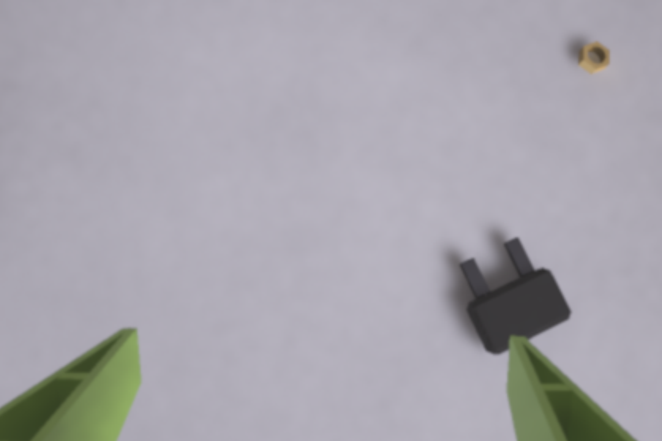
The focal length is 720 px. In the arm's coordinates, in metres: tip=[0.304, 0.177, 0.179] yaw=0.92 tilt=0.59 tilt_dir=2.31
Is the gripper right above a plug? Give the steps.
Plug: pixel (514, 302)
Going straight down, the gripper lands at: (304, 356)
Gap right in the image ≈ 0.085 m
Gap up in the image ≈ 0.022 m
Image right, in the arm's axes = (cos(yaw), sin(yaw)) = (cos(0.92), sin(0.92)) = (0.606, 0.796)
Image up, in the arm's axes = (-sin(yaw), cos(yaw)) = (-0.796, 0.606)
Move = gap right · image right + gap up · image up = 0.085 · (0.606, 0.796) + 0.022 · (-0.796, 0.606) = (0.034, 0.081) m
Target = tip + move = (0.304, 0.177) + (0.034, 0.081) = (0.338, 0.258) m
Distance to move = √(0.034² + 0.081²) = 0.088 m
Lined up (within 0.02 m)? 0.088 ≥ 0.02, so no
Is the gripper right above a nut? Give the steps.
Nut: pixel (601, 54)
Going straight down, the gripper lands at: (304, 356)
Gap right in the image ≈ 0.136 m
Gap up in the image ≈ 0.141 m
Image right, in the arm's axes = (cos(yaw), sin(yaw)) = (cos(0.92), sin(0.92)) = (0.606, 0.796)
Image up, in the arm's axes = (-sin(yaw), cos(yaw)) = (-0.796, 0.606)
Move = gap right · image right + gap up · image up = 0.136 · (0.606, 0.796) + 0.141 · (-0.796, 0.606) = (-0.030, 0.194) m
Target = tip + move = (0.304, 0.177) + (-0.030, 0.194) = (0.274, 0.371) m
Distance to move = √((-0.030)² + 0.194²) = 0.196 m
Lined up (within 0.02 m)? 0.196 ≥ 0.02, so no
